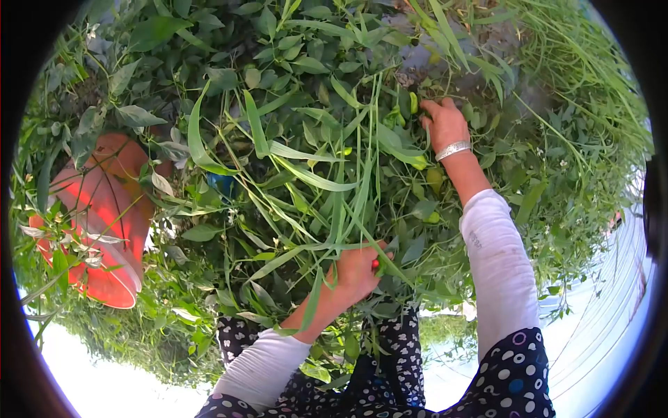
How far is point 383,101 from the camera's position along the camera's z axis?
0.379 meters

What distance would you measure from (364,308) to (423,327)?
4.764ft

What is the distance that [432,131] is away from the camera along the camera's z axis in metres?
0.307

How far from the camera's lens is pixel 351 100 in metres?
0.242

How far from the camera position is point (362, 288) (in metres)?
0.277

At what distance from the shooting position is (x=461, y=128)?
277mm

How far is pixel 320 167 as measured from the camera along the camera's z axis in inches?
11.07

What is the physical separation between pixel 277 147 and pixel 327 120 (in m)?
0.083

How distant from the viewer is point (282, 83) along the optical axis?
255 millimetres

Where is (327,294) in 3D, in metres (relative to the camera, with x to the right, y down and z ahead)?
(-0.011, 0.110, 0.265)

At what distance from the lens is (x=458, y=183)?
0.276 meters

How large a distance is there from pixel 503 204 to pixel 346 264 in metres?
0.236

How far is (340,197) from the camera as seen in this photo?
0.236 meters

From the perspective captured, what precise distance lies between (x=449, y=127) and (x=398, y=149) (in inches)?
3.62

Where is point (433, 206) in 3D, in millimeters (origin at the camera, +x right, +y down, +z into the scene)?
(148, -6, 301)

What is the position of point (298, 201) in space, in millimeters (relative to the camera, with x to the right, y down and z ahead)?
(-45, -10, 257)
